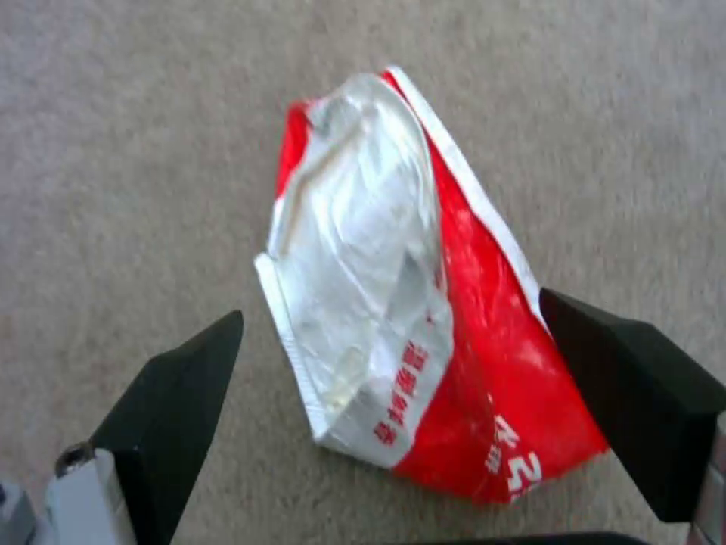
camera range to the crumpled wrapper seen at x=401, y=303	122mm
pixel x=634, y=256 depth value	172mm
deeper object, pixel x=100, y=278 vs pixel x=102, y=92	Pixel x=102, y=92
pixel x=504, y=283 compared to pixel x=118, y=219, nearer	Pixel x=504, y=283
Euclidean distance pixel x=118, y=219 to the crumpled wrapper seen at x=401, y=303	137mm
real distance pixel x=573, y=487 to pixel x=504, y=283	63mm
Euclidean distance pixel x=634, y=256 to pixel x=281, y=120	177mm
